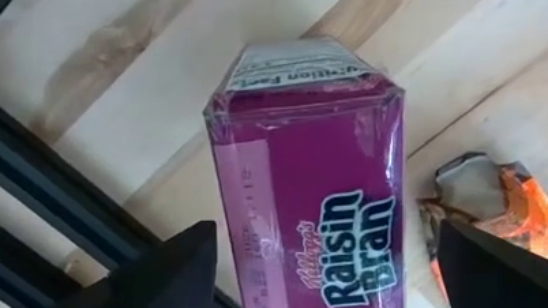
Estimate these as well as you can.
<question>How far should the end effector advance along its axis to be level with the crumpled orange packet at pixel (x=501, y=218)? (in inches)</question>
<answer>3.4 in.</answer>
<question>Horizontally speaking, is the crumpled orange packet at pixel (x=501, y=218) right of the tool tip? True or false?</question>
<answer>True.</answer>
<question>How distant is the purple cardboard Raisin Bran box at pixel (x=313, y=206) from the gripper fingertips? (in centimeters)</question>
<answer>1.9 cm.</answer>
